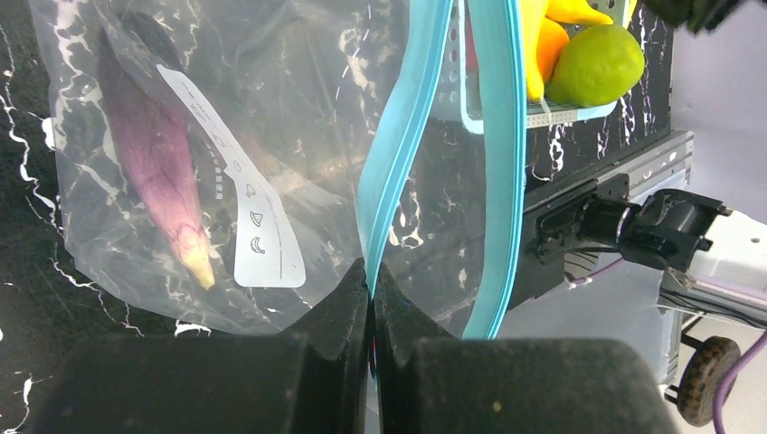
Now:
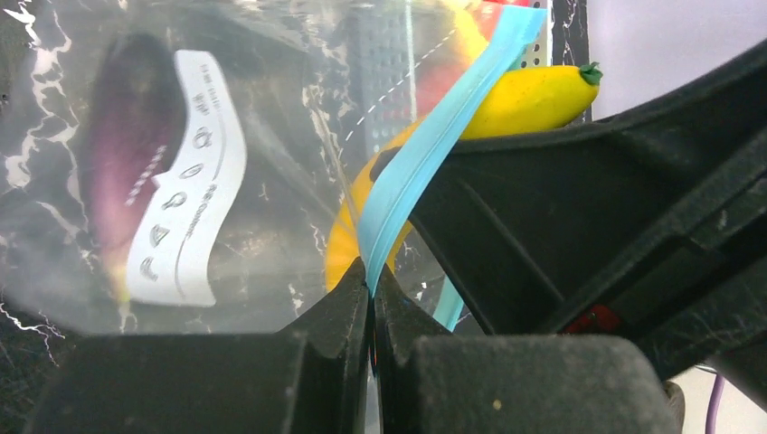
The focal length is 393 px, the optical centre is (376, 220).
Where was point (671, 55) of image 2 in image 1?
out of view
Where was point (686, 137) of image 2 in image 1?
moved
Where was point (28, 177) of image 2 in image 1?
[65, 140]
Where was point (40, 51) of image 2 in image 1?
[60, 2]
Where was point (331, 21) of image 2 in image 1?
out of view
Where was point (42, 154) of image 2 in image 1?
[75, 115]
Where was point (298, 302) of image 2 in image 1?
[337, 260]
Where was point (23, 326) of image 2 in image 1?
[77, 283]
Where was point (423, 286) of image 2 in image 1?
[468, 242]
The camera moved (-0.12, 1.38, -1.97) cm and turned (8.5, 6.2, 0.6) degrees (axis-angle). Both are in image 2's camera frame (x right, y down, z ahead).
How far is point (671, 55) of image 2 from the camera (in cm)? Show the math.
Same point in image 1: out of view, so can't triangulate
Depth by eye ≈ 61.6 cm
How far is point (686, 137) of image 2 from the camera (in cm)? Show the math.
Same point in image 1: it moved, so can't triangulate
Depth by eye ≈ 7.6 cm
